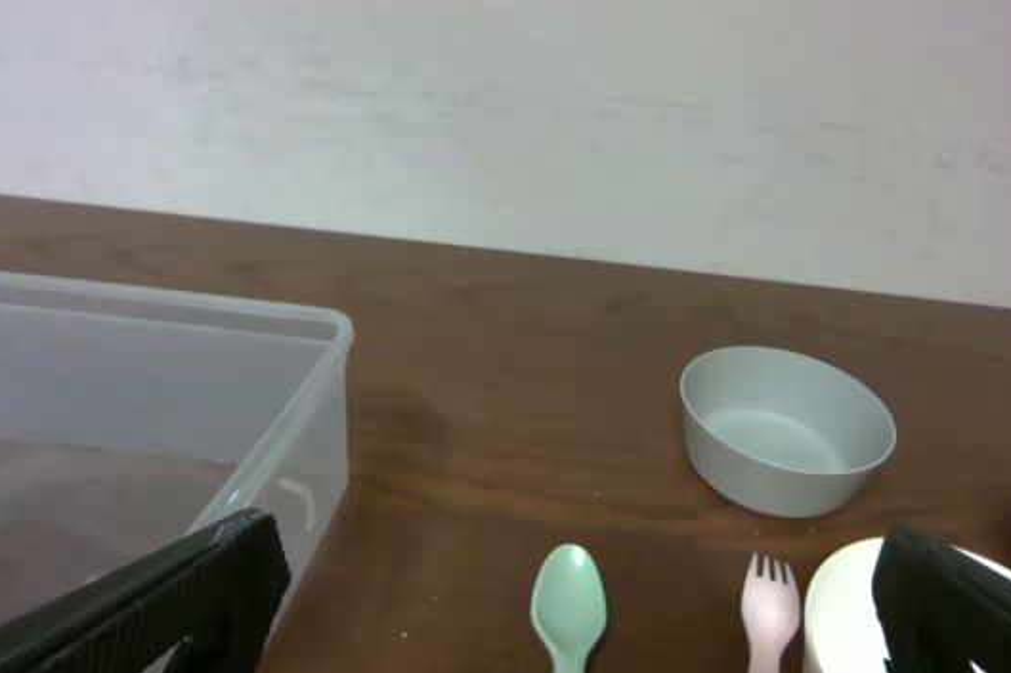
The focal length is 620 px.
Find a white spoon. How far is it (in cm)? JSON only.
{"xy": [568, 591], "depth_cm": 27.6}
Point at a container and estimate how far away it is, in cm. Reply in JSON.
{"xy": [157, 398], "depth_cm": 31.8}
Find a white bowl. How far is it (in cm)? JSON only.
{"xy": [790, 427], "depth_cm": 40.3}
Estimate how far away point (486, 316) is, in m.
0.502
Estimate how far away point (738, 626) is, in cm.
28.0
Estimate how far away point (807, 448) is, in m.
0.390
